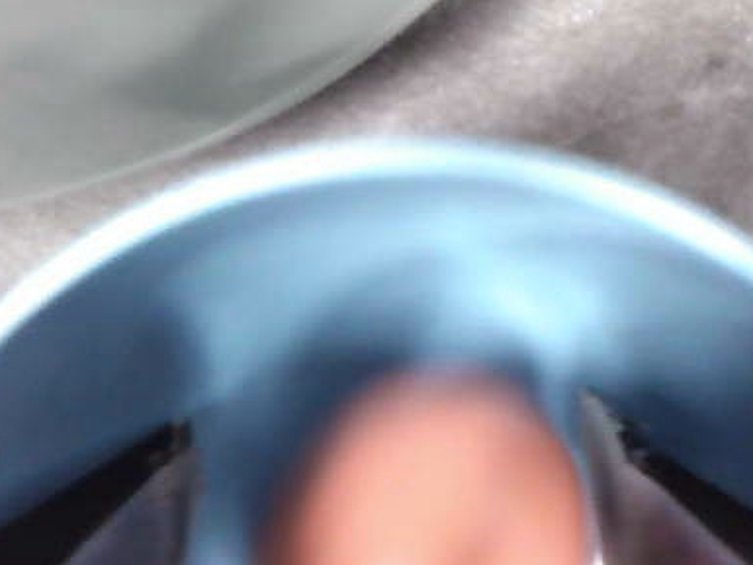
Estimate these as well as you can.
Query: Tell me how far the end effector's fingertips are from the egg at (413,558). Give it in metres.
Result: 0.025 metres in a straight line.
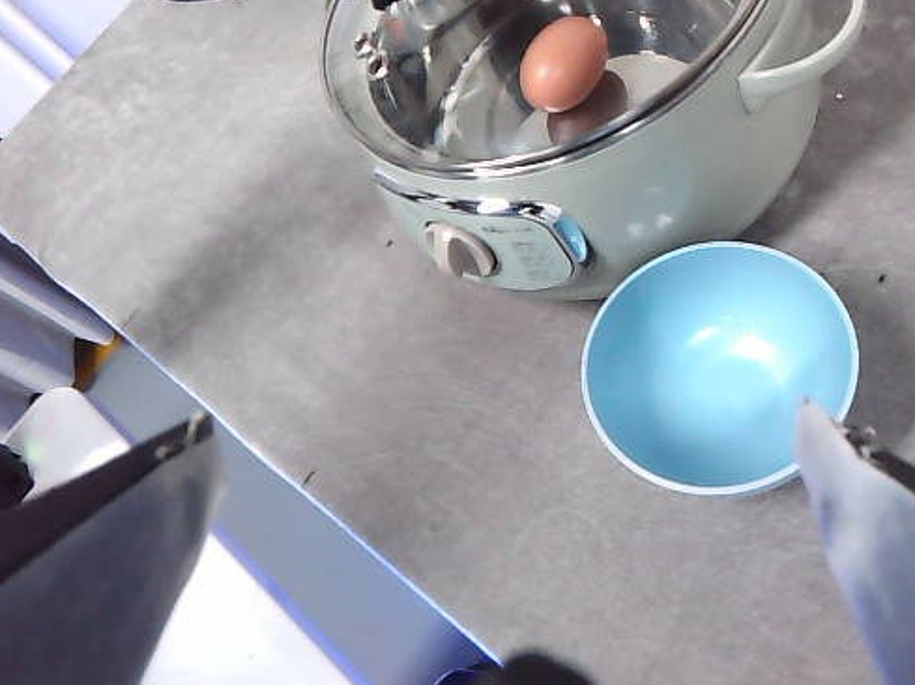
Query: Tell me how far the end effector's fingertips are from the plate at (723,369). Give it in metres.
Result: 0.297 metres in a straight line.
